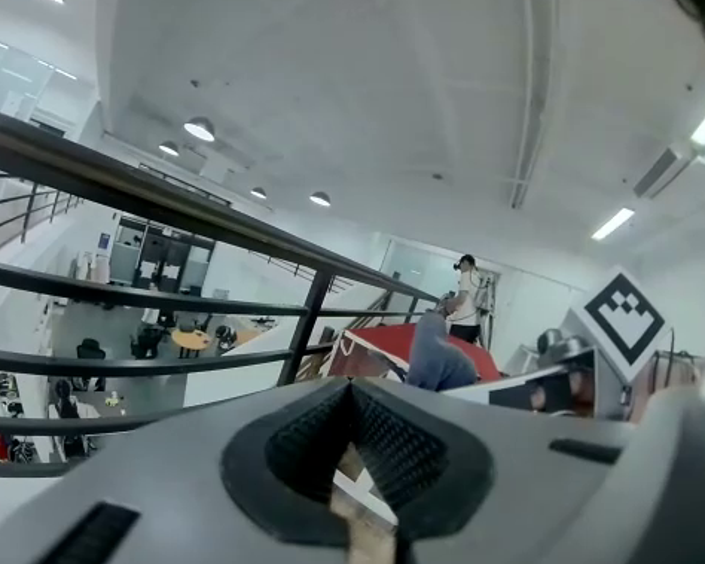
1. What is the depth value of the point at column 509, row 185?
146.5 in.
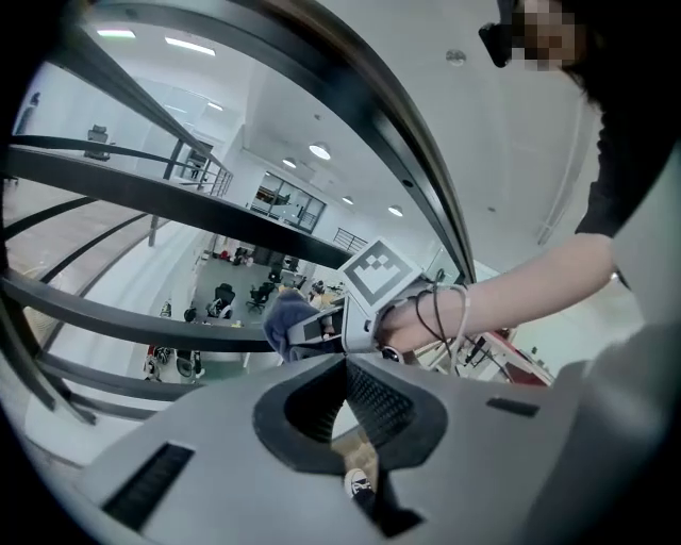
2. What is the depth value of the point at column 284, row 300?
8.8 in.
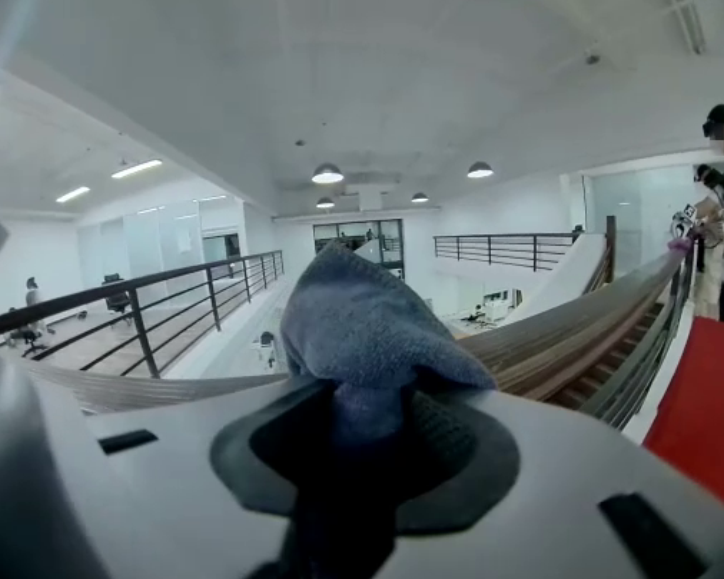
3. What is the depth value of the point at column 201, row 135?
68.7 in.
